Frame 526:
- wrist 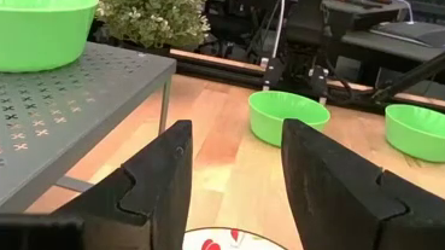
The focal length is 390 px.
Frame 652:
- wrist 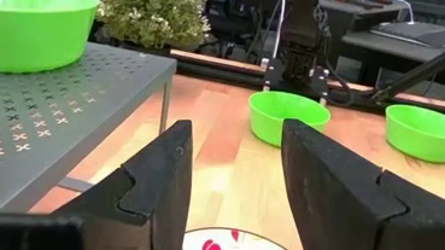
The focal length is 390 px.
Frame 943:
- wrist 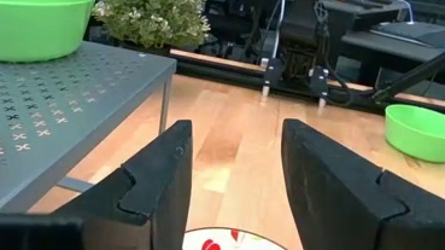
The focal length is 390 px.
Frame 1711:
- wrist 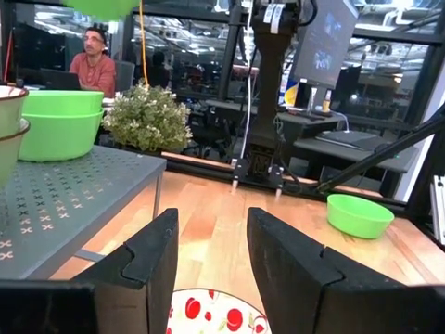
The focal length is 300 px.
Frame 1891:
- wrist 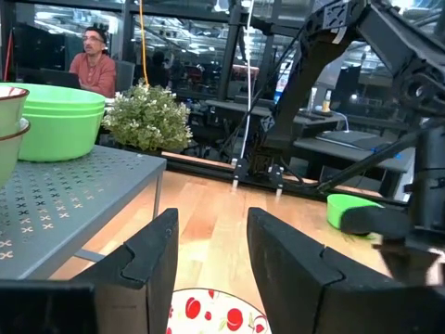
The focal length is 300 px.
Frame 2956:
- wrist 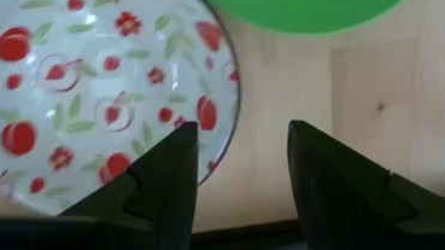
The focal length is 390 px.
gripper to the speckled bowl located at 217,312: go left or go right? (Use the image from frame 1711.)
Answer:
right
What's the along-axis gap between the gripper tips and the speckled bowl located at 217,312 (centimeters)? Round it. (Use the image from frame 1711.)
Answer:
10 cm
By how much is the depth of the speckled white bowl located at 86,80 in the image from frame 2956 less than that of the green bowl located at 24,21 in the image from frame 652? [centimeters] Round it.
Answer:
9 cm
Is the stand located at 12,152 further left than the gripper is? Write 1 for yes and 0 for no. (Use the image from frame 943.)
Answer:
1
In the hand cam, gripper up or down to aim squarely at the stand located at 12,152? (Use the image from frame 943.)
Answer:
down
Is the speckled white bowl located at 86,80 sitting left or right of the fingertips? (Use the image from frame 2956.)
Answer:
left
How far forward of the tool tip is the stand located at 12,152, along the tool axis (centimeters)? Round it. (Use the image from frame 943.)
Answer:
6 cm
